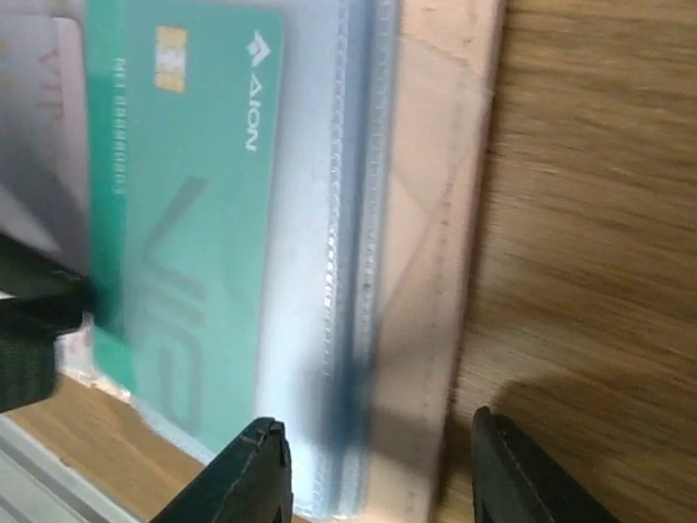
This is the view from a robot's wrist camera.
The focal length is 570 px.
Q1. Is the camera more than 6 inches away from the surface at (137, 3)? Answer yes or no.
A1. no

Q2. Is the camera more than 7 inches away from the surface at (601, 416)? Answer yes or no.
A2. no

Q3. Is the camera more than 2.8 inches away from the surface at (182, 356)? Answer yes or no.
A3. yes

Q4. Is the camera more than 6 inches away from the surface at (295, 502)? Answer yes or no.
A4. no

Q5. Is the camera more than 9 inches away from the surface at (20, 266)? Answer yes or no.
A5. no

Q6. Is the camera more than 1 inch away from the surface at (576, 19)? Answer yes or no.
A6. yes

